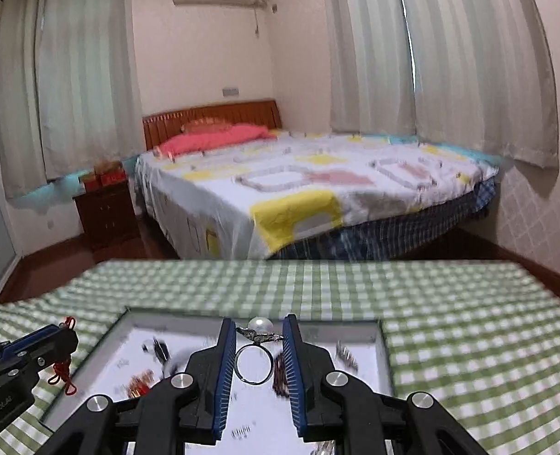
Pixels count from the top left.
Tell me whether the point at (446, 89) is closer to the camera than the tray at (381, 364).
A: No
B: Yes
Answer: A
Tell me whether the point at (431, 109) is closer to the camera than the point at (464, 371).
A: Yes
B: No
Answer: B
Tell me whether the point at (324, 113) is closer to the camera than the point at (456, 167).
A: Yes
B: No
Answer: B
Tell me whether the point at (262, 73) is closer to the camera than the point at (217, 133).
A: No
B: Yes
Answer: A
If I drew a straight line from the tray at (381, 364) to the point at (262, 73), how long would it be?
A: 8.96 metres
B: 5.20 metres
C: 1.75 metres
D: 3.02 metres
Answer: D
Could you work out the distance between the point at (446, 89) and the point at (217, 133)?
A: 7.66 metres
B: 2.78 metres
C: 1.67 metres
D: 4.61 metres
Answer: C
